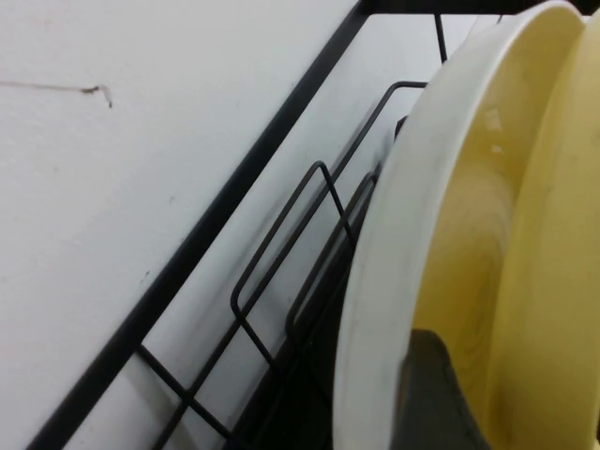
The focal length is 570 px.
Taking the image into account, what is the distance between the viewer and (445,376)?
0.306 feet

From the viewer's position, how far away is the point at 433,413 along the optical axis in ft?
0.271

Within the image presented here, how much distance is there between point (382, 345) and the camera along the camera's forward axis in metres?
0.106

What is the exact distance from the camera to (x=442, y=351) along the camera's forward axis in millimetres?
104

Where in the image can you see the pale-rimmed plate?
(394, 254)

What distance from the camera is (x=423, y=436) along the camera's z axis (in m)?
0.077

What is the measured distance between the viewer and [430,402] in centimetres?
8.5

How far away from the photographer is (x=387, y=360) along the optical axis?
104 mm
